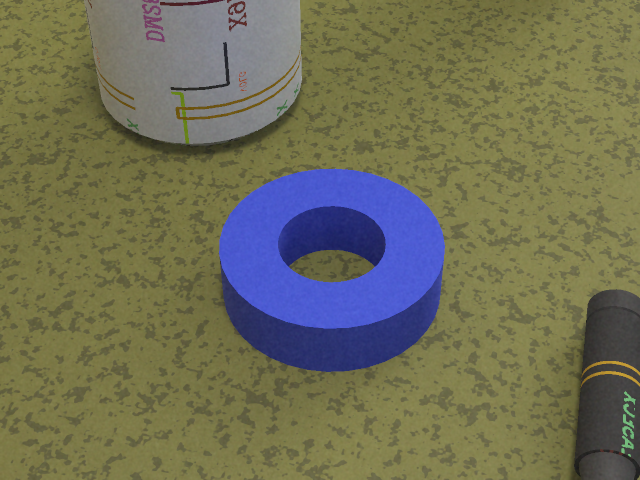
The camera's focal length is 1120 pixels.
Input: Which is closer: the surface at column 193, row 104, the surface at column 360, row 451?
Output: the surface at column 360, row 451
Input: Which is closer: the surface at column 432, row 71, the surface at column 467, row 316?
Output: the surface at column 467, row 316
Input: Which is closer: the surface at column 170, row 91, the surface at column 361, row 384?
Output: the surface at column 361, row 384
